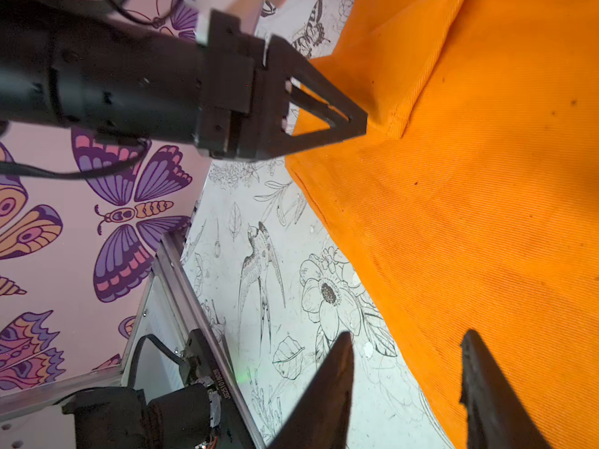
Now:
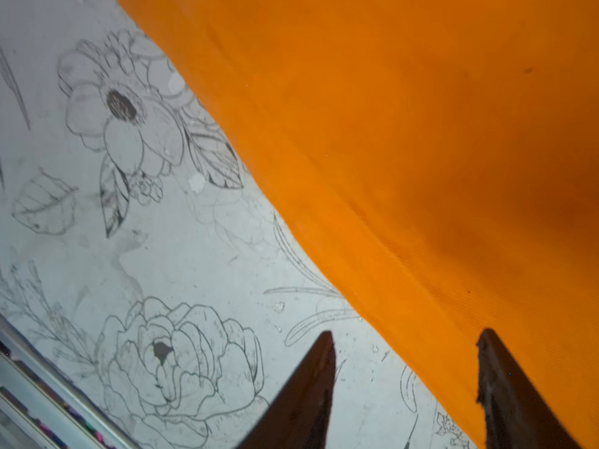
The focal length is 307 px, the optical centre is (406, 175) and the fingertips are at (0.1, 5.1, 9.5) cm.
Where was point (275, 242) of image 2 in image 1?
[420, 406]
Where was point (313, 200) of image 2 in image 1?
[441, 381]
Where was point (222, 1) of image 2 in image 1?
[381, 238]
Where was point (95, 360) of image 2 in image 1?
out of view
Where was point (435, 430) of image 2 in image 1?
out of view
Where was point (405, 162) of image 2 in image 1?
[510, 356]
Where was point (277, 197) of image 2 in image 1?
[417, 374]
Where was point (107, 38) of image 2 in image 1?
[323, 252]
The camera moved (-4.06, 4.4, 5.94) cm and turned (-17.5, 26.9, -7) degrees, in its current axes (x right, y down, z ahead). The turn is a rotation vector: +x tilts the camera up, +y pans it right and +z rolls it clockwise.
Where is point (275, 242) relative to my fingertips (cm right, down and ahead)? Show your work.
Match in image 1: (420, 406)
Lens distortion: small, but non-square pixels can throw off triangulation
Depth by eye ≈ 18.6 cm
Right of the camera ≈ -8.0 cm
Down from the camera ≈ 3.8 cm
From the fingertips = (right, down, depth) - fingertips = (-8.0, 3.8, 18.6) - (0.1, 5.1, 9.5) = (-8.1, -1.3, 9.1) cm
Is that point where the fingertips would close? no
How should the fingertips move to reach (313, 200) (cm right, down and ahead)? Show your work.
Match in image 1: (441, 381)
Lens distortion: small, but non-square pixels can throw off triangulation
Depth by eye ≈ 16.0 cm
Right of the camera = (x - centre x) * depth / focal length = (313 - 406) * 16.0 / 307 = -4.8 cm
Down from the camera = (y - centre y) * depth / focal length = (200 - 175) * 16.0 / 307 = 1.3 cm
From the fingertips = (right, down, depth) - fingertips = (-4.8, 1.3, 16.0) - (0.1, 5.1, 9.5) = (-4.9, -3.8, 6.5) cm
Is that point where the fingertips would close? no
